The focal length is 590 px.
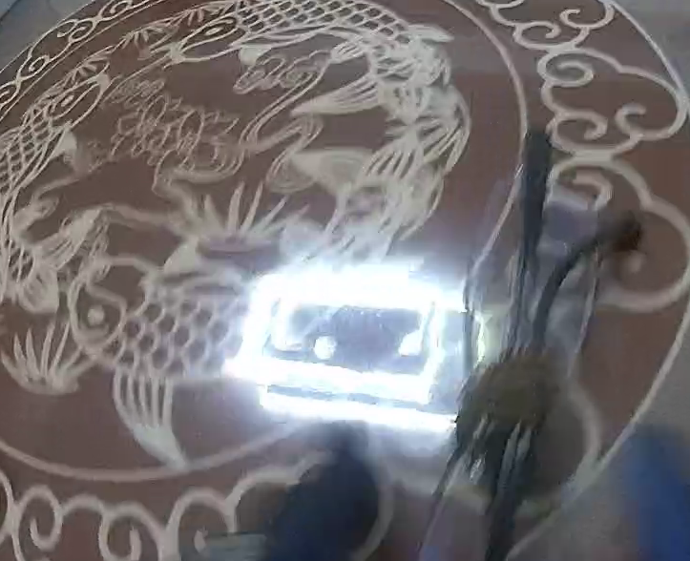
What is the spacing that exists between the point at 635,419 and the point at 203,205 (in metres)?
0.14

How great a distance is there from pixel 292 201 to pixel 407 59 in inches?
2.84

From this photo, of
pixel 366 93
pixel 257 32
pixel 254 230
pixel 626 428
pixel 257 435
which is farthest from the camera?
pixel 257 32

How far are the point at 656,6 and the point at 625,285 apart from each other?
13.8cm

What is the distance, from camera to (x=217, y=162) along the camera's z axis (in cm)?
20.0

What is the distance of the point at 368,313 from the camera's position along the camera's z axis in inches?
6.06

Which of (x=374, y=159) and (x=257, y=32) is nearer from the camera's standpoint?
(x=374, y=159)

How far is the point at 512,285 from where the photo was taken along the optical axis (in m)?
0.15

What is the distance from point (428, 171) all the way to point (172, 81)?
0.424ft

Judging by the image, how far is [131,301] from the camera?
0.584ft

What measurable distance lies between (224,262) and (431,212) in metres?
0.06

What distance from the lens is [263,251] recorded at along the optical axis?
0.569 feet

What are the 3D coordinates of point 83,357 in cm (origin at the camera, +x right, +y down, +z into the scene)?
(-8.4, 2.3, 17.2)

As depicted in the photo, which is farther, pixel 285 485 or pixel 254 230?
pixel 254 230

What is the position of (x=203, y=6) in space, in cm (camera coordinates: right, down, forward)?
(-7.7, -13.4, 26.9)

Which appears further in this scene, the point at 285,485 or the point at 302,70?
the point at 302,70

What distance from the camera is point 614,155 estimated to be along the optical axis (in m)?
0.16

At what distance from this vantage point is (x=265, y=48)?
232mm

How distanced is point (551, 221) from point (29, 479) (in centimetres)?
17.3

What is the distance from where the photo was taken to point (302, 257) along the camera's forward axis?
16.9cm

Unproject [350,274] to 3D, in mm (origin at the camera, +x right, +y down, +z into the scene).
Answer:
(2, -2, 161)

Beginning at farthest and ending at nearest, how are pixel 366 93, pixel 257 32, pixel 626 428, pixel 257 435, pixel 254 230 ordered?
pixel 257 32, pixel 366 93, pixel 254 230, pixel 257 435, pixel 626 428

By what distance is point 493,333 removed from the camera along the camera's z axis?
0.14m
